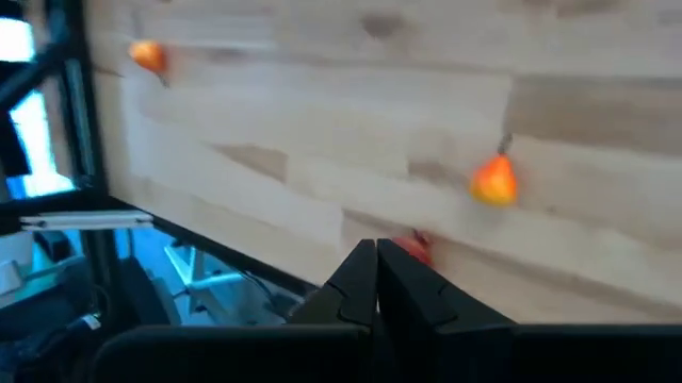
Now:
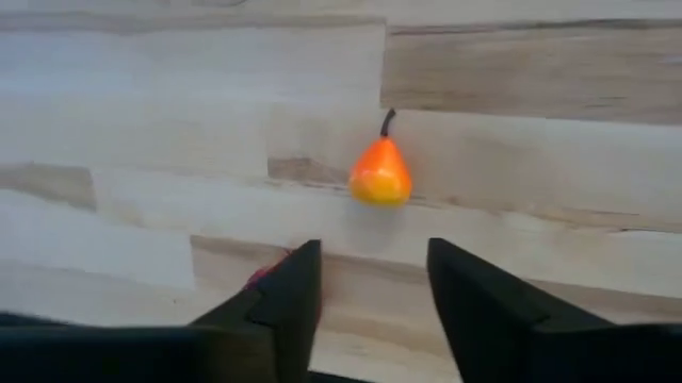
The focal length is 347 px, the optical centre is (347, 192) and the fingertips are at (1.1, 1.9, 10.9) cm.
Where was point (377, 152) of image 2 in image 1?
[494, 166]
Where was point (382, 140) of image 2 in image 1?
[498, 157]
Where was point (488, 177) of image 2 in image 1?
[584, 195]
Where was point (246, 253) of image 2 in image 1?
[381, 226]
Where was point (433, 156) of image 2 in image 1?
[539, 174]
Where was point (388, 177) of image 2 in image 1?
[501, 184]
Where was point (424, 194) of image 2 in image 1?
[528, 202]
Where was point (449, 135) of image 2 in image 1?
[554, 159]
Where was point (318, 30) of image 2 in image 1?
[460, 75]
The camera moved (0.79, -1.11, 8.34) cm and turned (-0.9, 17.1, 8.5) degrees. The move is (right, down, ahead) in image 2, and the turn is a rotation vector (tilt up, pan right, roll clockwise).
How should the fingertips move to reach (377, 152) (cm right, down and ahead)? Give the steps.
Match in image 1: (494, 166)
Lens distortion: small
With the camera's turn undone = (494, 166) rotated by (0.9, -17.1, -8.5) degrees = (378, 150)
Shift in y = 150 - 152 = -2 px, too small to triangulate
Estimated depth ≈ 17.1 cm
Right of the camera = (x - centre x) * depth / focal length = (377 - 347) * 17.1 / 347 = 1.5 cm
Down from the camera = (y - centre y) * depth / focal length = (152 - 192) * 17.1 / 347 = -2.0 cm
Offset = (right, down, depth) - fingertips = (1.5, -2.0, 17.1) - (1.1, 1.9, 10.9) = (0.4, -3.9, 6.2) cm
Between the fingers? no
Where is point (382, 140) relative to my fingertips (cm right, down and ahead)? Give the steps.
Match in image 1: (498, 157)
Lens distortion: small
With the camera's turn undone = (498, 157) rotated by (0.9, -17.1, -8.5) degrees = (380, 141)
Shift in x = 380 - 382 = -2 px, too small to triangulate
Estimated depth ≈ 17.6 cm
Right of the camera = (x - centre x) * depth / focal length = (382 - 347) * 17.6 / 347 = 1.8 cm
Down from the camera = (y - centre y) * depth / focal length = (140 - 192) * 17.6 / 347 = -2.6 cm
Offset = (right, down, depth) - fingertips = (1.8, -2.6, 17.6) - (1.1, 1.9, 10.9) = (0.7, -4.5, 6.7) cm
Between the fingers? no
